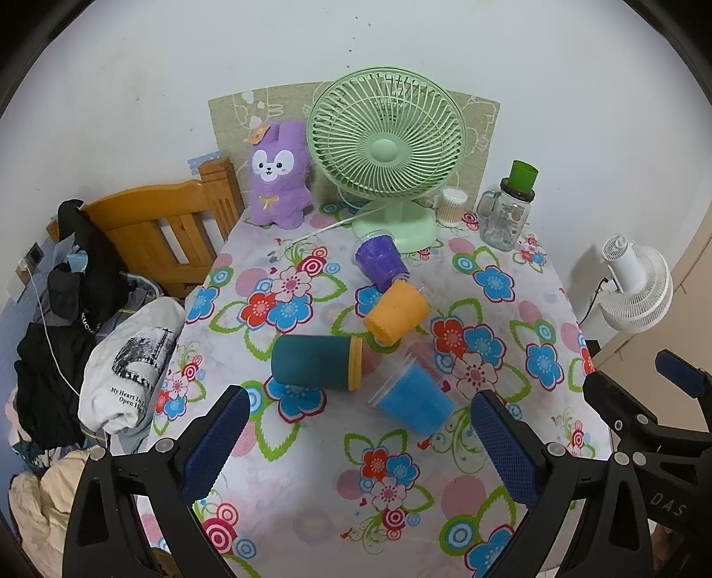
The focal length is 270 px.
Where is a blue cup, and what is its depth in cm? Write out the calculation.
Location: (412, 400)
Opposite edges: (398, 421), (434, 380)
Size in the image = √((434 − 398)² + (421 − 380)²) = 55 px
Actual size ≈ 6.1 cm
Distance from the camera = focal length × actual size ÷ size in the image = 270 × 6.1 ÷ 55 = 29.9 cm
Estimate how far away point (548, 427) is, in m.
0.298
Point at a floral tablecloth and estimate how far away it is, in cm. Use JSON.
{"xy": [312, 503], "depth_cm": 25.7}
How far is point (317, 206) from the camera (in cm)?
60.3
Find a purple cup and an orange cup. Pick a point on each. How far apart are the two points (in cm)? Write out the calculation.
Purple cup: pixel (381, 260), depth ≈ 41.4 cm
Orange cup: pixel (396, 314), depth ≈ 35.3 cm
Offset across the image ≈ 8.2 cm
Depth offset = 41.4 − 35.3 = 6.1 cm
Distance = √(offset across the image² + depth offset²) = √(8.2² + 6.1²) = 10.2 cm
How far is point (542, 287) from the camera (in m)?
0.459
